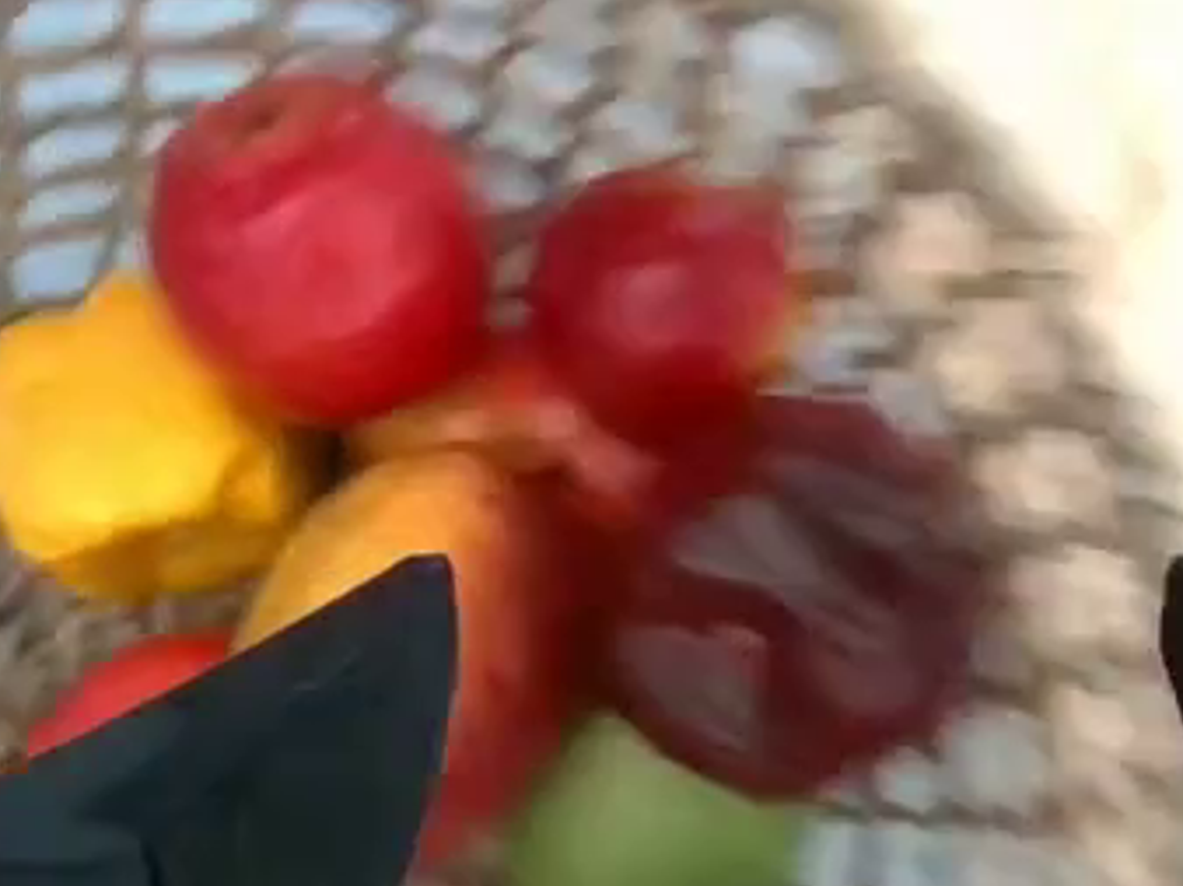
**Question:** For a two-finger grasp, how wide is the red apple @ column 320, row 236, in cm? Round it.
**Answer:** ~7 centimetres

